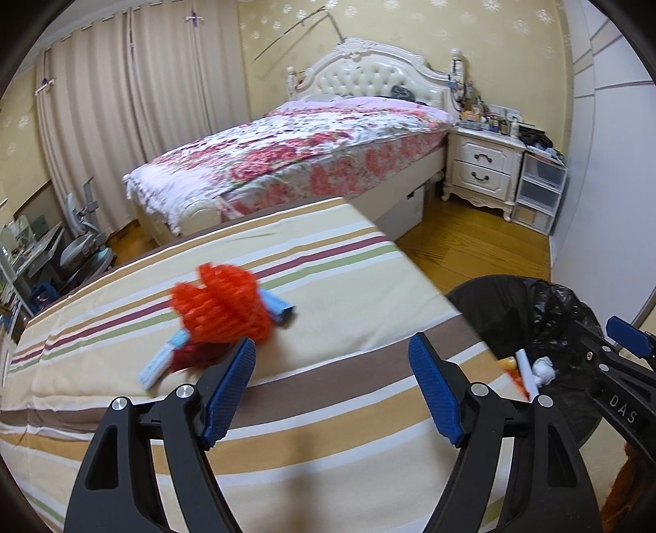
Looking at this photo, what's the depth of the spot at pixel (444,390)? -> 75mm
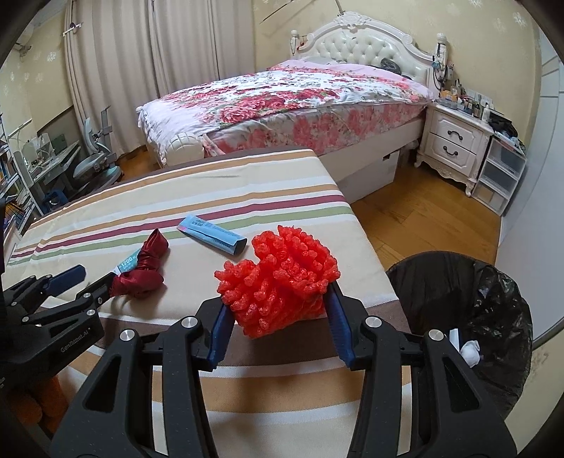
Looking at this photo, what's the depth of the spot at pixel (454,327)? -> 227mm
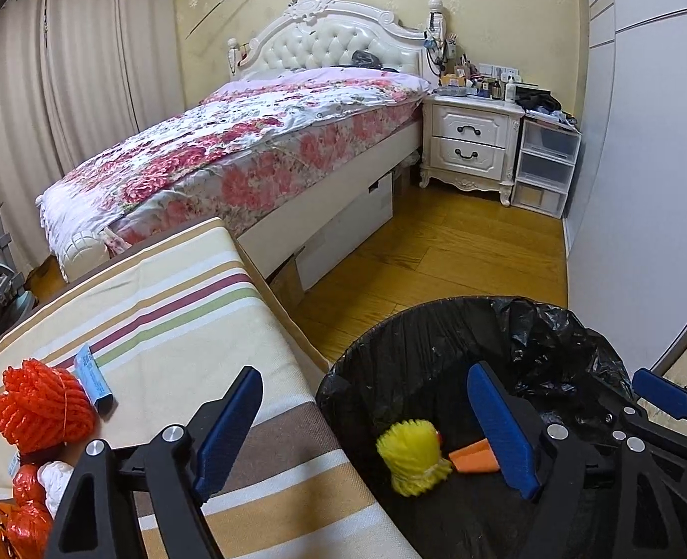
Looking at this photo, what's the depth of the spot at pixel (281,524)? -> 99mm
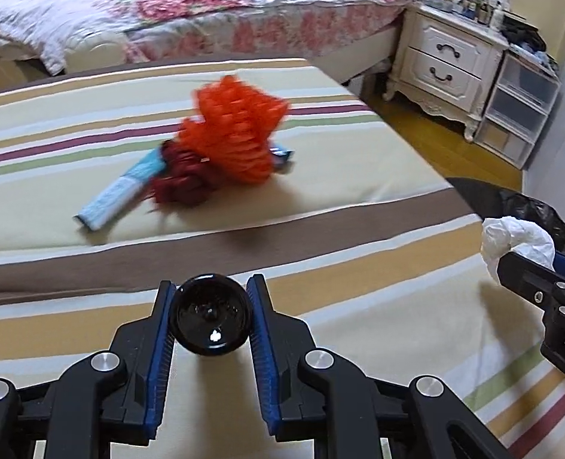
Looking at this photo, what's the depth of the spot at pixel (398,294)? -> 195mm
